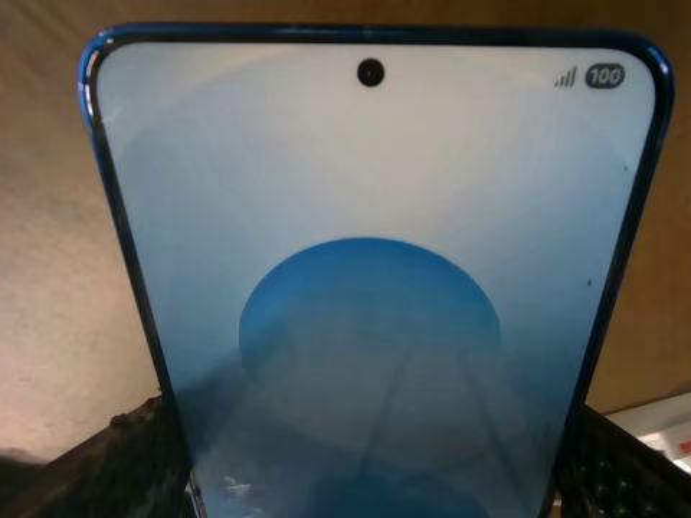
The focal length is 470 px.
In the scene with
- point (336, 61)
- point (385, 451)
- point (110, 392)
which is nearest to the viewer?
point (336, 61)

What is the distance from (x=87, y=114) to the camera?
0.212 feet

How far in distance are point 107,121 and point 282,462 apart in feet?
0.21

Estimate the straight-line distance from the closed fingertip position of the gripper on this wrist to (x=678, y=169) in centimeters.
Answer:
17.1

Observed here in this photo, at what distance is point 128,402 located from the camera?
302mm

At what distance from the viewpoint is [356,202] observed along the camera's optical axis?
0.07m

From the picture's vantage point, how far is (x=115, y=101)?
2.47 inches

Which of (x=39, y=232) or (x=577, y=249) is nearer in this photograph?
(x=577, y=249)

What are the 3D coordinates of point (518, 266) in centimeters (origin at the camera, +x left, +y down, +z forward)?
(-2.6, 0.1, 6.8)

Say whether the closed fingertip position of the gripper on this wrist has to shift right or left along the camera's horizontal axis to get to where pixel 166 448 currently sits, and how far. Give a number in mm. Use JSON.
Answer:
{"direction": "left", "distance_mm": 39}

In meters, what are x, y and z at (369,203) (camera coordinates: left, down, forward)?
(-0.003, -0.008, 0.066)

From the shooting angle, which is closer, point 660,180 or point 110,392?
point 660,180

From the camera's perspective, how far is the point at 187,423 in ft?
0.29

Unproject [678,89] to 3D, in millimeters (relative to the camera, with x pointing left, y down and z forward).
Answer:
(-116, -59, 153)

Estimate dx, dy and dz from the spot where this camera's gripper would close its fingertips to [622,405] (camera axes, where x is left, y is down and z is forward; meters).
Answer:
(-0.232, 0.092, 0.288)

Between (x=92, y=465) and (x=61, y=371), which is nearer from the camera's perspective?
(x=92, y=465)

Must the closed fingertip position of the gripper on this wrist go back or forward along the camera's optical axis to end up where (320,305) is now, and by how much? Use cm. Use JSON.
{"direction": "back", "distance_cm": 2.1}

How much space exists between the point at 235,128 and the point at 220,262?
0.067 ft

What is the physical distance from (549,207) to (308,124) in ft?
0.11

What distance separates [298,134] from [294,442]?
0.185 ft

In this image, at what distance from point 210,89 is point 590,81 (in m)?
0.05

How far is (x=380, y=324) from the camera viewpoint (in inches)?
2.93

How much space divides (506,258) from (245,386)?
49mm

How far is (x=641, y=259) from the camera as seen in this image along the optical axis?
22.5 centimetres

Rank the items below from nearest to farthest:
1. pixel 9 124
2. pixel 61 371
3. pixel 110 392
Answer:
pixel 9 124
pixel 61 371
pixel 110 392

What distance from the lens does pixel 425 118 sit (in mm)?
59

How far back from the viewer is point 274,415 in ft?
0.28
